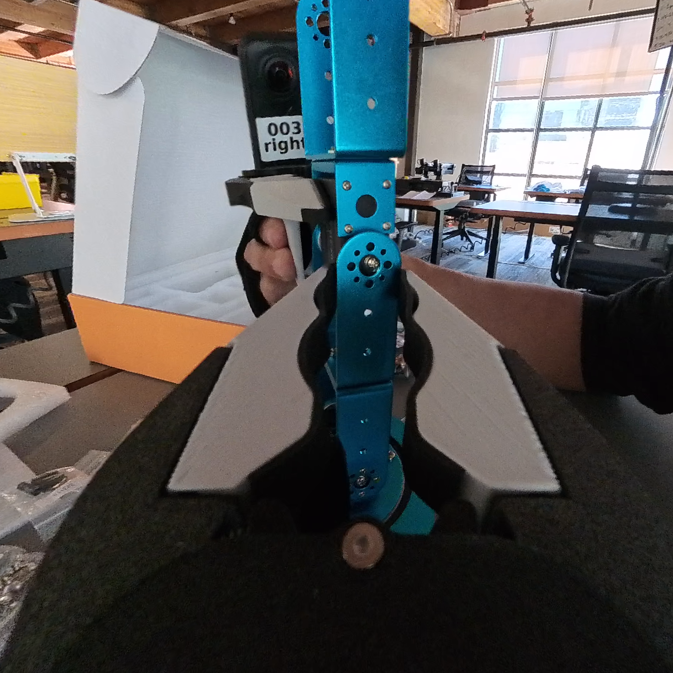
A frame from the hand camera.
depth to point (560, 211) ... 197.8 cm
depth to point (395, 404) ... 38.0 cm
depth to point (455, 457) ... 6.8 cm
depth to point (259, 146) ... 26.1 cm
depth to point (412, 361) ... 10.8 cm
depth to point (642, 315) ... 29.8 cm
